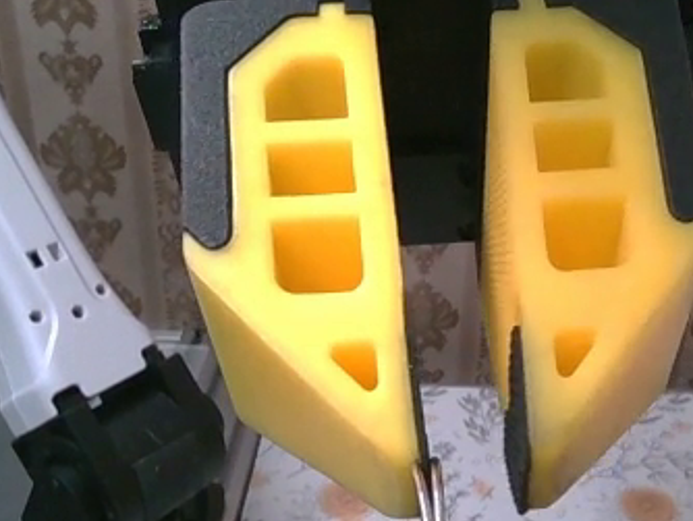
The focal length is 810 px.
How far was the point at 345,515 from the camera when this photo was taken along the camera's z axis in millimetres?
519

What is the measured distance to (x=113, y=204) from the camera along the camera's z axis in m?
0.702

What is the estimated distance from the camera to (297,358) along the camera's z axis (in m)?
0.093

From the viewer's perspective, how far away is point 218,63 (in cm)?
11.3

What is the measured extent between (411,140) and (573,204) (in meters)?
0.058

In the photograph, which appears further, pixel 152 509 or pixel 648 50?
pixel 152 509

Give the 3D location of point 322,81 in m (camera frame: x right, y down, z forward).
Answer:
(-0.003, -0.024, 0.114)

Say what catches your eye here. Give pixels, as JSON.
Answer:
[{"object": "thin silvery keyring", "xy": [430, 507]}]

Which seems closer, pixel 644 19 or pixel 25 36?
pixel 644 19

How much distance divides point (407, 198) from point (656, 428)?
52.2 centimetres

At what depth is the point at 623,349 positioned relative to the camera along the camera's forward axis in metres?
0.090

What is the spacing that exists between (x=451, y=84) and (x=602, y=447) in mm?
74

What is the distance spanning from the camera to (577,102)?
10.6cm

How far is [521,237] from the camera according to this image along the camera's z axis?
9.7 cm

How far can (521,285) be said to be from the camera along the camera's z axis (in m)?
0.094

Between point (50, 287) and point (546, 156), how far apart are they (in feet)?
1.029

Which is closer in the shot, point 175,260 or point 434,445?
point 434,445

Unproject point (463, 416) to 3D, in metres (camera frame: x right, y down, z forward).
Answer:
(0.092, 0.121, 0.621)
